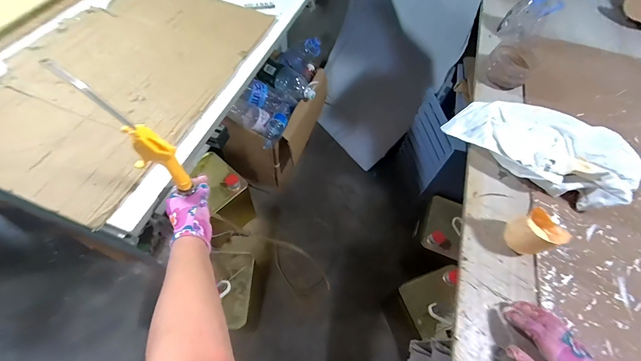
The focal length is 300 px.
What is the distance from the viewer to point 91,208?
47.8 cm

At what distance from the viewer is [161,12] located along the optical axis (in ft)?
2.49

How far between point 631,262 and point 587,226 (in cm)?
7.5

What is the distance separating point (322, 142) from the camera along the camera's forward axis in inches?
66.75

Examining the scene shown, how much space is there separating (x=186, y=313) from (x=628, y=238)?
2.223 feet

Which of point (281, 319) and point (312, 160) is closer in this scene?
point (281, 319)

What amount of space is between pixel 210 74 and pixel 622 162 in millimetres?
846

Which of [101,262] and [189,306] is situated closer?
[189,306]

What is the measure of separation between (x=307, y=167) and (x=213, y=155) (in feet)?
1.74

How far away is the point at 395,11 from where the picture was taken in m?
1.33

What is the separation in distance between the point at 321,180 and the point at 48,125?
118.5 centimetres

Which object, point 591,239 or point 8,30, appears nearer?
point 591,239

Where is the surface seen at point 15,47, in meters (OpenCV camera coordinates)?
(-0.686, -0.299, 0.664)

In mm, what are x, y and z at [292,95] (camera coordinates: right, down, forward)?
(-121, -360, 1258)

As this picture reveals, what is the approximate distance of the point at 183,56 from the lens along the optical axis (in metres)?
0.69

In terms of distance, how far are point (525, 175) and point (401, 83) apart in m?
0.92

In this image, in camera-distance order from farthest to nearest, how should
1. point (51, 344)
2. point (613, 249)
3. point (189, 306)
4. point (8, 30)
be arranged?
point (51, 344)
point (8, 30)
point (613, 249)
point (189, 306)

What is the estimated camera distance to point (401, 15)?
1313mm

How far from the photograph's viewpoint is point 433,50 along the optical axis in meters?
1.27

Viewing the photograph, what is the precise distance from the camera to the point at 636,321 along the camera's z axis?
0.42 meters

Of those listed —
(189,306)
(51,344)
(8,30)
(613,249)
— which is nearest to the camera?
(189,306)

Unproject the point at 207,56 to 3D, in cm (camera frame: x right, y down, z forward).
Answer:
(-26.8, -29.4, 70.2)

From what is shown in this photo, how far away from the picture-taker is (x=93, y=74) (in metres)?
0.62
